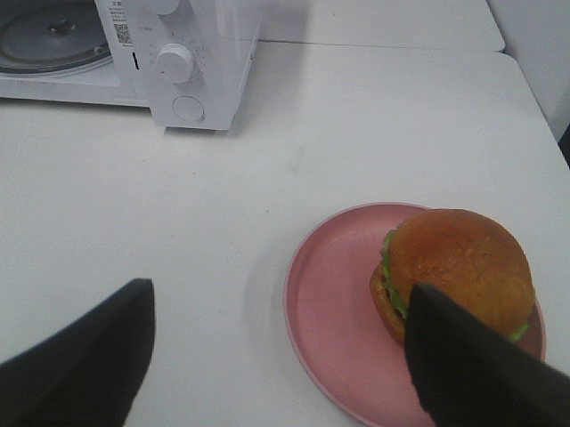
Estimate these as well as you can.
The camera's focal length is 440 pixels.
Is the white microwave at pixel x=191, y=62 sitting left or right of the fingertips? Left.
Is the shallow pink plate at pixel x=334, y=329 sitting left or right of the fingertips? Right.
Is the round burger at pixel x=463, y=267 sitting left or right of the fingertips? Right.
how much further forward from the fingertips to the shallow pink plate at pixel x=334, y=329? 19.8 centimeters.
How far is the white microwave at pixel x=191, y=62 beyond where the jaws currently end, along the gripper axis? 37.6 centimeters.
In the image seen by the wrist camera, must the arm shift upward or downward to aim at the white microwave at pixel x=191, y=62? Up.
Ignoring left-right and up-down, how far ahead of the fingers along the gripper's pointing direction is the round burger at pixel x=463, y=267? 15.3 centimeters.
